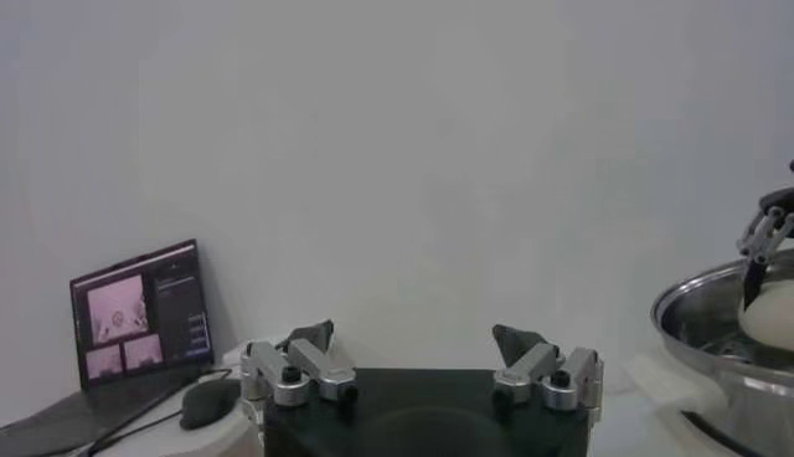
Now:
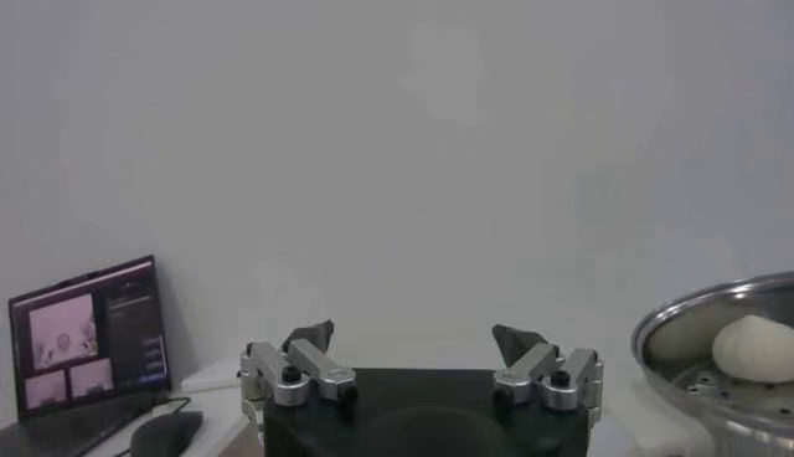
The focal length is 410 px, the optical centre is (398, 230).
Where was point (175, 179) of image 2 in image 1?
[214, 166]
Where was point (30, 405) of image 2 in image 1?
[91, 375]
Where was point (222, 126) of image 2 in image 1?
[256, 114]
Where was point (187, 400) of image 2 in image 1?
[229, 371]
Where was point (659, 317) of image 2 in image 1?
[681, 289]
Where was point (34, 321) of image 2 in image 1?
[92, 300]
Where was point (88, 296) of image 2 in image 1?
[138, 277]
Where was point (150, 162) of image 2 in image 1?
[191, 151]
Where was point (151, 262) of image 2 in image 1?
[194, 245]
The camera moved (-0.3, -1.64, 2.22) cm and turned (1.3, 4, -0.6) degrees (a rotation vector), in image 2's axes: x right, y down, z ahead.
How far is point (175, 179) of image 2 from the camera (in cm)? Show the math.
In image 1: (214, 166)
Lens distortion: small
With the camera's turn undone = (214, 166) rotated by (-1.3, -4, 0.6) degrees = (180, 171)
Disparity in y = 171 - 179 = -8 px, too small to triangulate
Depth ≈ 76.2 cm
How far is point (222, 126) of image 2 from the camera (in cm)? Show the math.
In image 1: (256, 114)
Lens distortion: small
With the camera's turn undone = (256, 114) rotated by (-1.3, -4, 0.6) degrees = (225, 119)
Disparity in y = 119 - 126 = -7 px, too small to triangulate
Depth ≈ 73.7 cm
